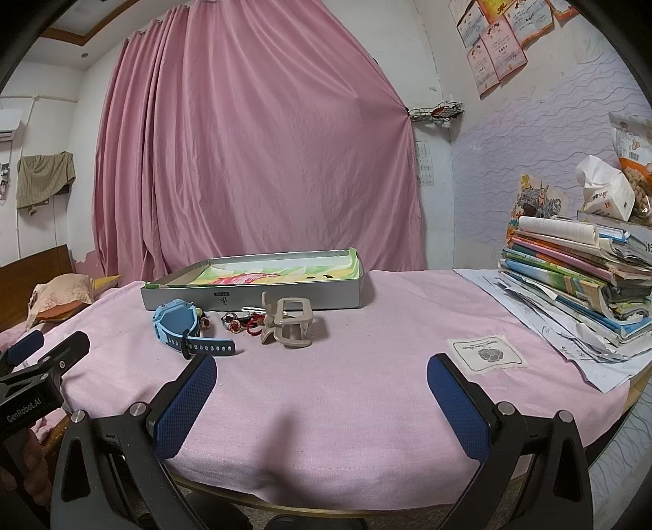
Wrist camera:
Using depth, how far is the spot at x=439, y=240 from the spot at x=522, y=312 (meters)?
1.217m
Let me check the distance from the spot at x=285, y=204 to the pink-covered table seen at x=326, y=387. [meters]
1.274m
